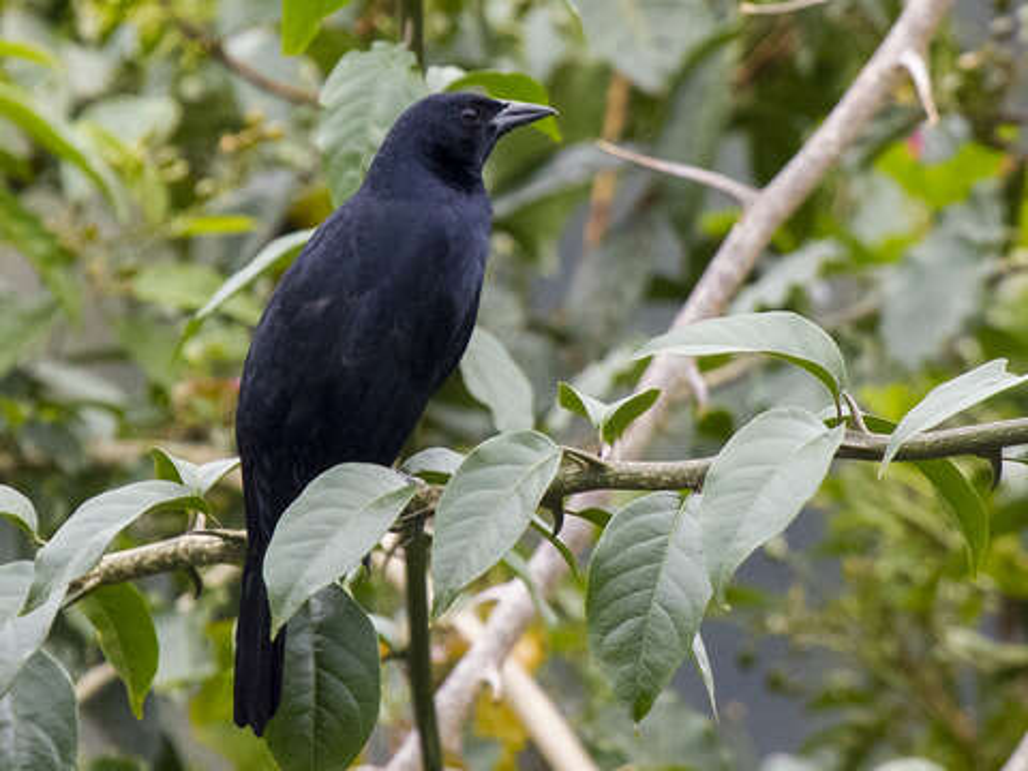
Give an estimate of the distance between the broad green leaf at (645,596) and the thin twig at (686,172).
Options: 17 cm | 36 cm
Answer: 36 cm
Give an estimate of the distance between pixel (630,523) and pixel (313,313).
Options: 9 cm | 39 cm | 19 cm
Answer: 19 cm
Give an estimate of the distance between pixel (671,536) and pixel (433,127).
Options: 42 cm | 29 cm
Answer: 29 cm
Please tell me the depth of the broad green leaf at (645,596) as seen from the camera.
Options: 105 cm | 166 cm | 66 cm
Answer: 66 cm
